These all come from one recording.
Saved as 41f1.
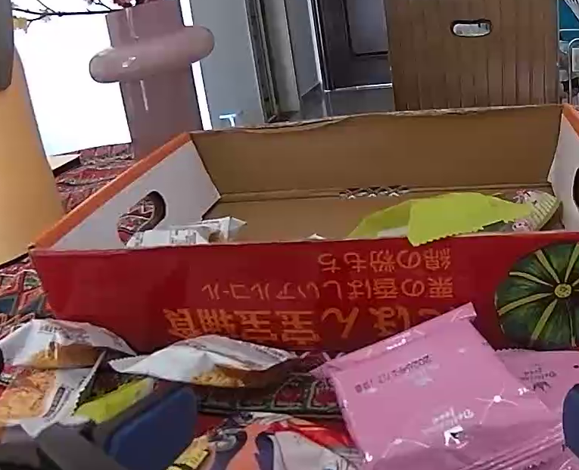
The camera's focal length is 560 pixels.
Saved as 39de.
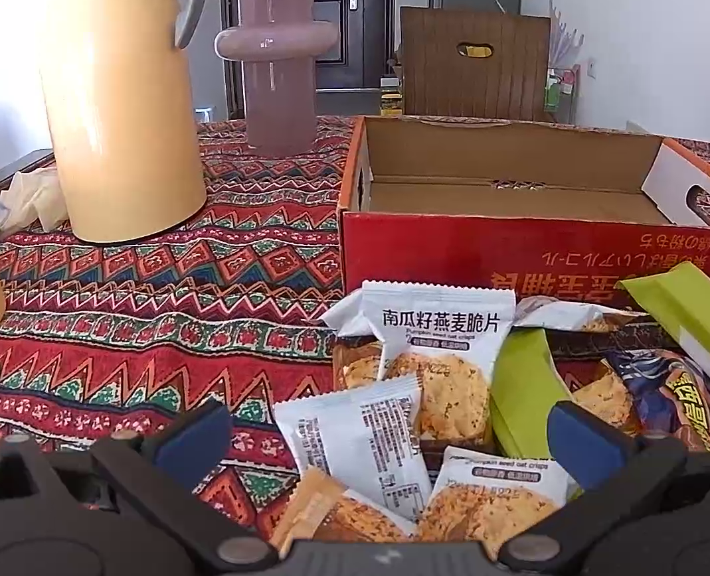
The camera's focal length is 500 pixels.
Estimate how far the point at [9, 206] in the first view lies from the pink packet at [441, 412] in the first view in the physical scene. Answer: approx. 17.4 in
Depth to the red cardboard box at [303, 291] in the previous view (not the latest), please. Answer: approx. 10.1 in
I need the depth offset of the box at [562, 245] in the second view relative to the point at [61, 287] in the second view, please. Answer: approx. -2.9 in
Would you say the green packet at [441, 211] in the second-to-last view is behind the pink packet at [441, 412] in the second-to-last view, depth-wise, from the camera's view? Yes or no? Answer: yes
